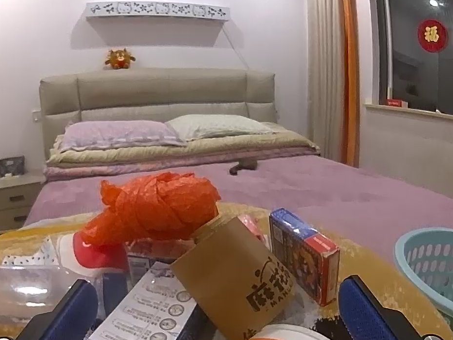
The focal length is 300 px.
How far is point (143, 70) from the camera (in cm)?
210.2
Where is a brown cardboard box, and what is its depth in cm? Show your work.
Pixel: (238, 283)
Edge pixels: (202, 308), (270, 252)
Size in pixels = √((270 − 202)² + (308 − 252)²) = 88 px
Actual size ≈ 6.5 cm
Depth = focal length × actual size / size in pixels = 300 × 6.5 / 88 = 22.2 cm
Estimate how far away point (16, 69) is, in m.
1.79
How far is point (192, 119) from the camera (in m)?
1.92
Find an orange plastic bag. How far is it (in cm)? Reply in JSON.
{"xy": [165, 206], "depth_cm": 23.2}
